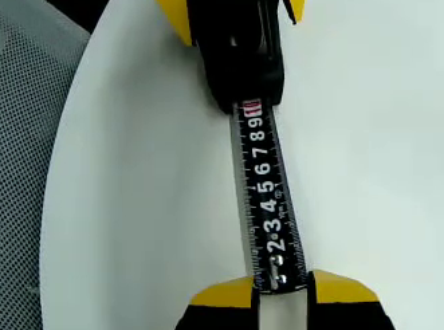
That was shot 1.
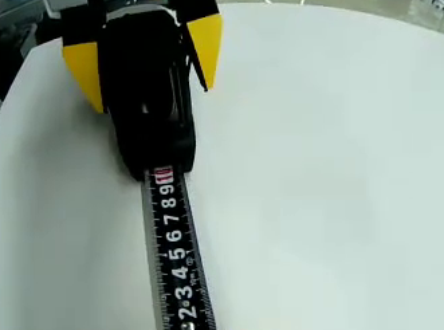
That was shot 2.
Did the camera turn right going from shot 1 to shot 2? yes
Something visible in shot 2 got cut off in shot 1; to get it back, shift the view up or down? up
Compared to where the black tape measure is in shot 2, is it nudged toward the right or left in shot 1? right
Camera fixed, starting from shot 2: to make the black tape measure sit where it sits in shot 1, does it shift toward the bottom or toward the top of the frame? toward the top
